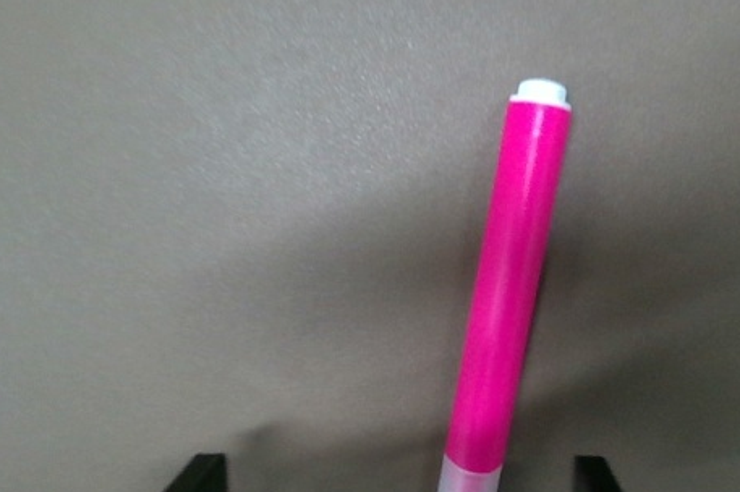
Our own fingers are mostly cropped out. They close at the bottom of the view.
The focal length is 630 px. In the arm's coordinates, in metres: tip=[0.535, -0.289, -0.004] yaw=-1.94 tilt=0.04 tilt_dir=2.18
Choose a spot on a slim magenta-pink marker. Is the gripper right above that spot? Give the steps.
Slim magenta-pink marker: at (538, 115)
Where the gripper would land: (401, 473)
Offset right in the image ≈ 0.034 m
Offset up in the image ≈ 0.090 m
Image right, in the arm's axes = (cos(yaw), sin(yaw)) = (cos(-1.94), sin(-1.94)) = (-0.361, -0.933)
Image up, in the arm's axes = (-sin(yaw), cos(yaw)) = (0.933, -0.361)
Move = offset right × image right + offset up × image up = 0.034 × (-0.361, -0.933) + 0.090 × (0.933, -0.361) = (0.072, -0.064) m
Goal = tip + move = (0.535, -0.289) + (0.072, -0.064) = (0.607, -0.353) m
Length of the move = √(0.072² + (-0.064)²) = 0.096 m
Lined up (within 0.02 m)? 0.096 ≥ 0.02, so no
